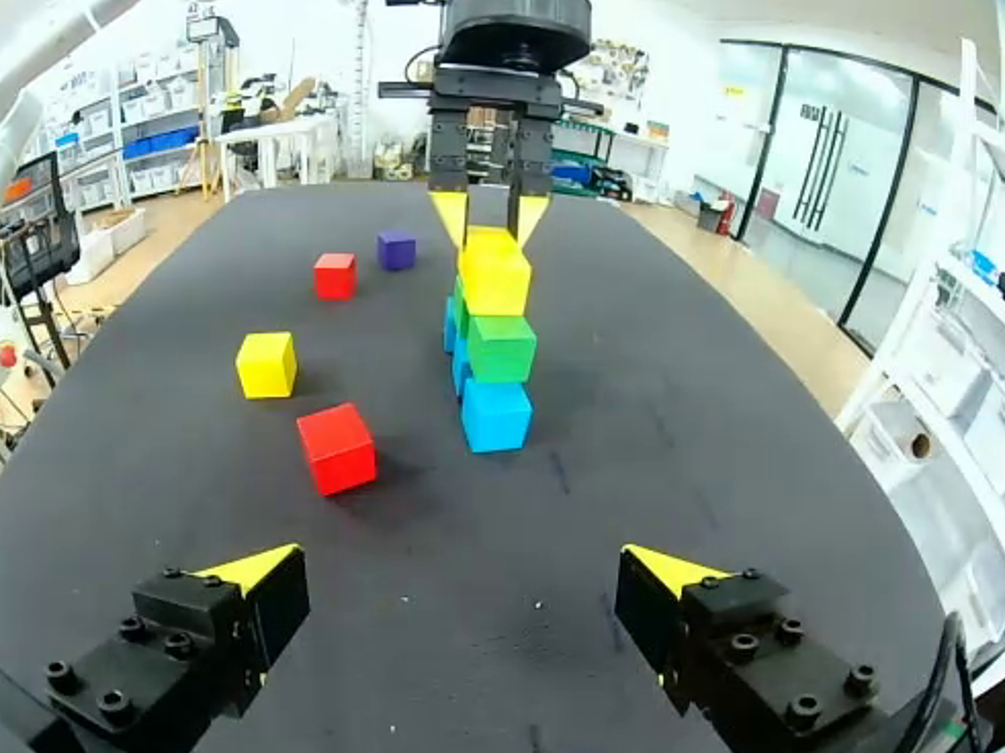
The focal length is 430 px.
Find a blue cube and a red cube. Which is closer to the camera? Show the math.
Blue cube: at (494, 414), depth ≈ 22.3 cm
Red cube: at (334, 434), depth ≈ 19.6 cm
Compare the depths: 19.6 < 22.3
Closer: red cube
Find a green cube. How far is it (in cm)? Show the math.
Pixel: (502, 342)
Endpoints: (501, 318), (501, 381)
Apparent size = 381 - 318 = 63 px
True size ≈ 3.4 cm
Distance = focal length · true size / apparent size = 430 · 3.4 / 63 = 23.2 cm
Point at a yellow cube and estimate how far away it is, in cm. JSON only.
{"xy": [267, 359], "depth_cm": 23.3}
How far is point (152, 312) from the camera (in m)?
0.313
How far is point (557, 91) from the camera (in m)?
0.205
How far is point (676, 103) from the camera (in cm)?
354.2
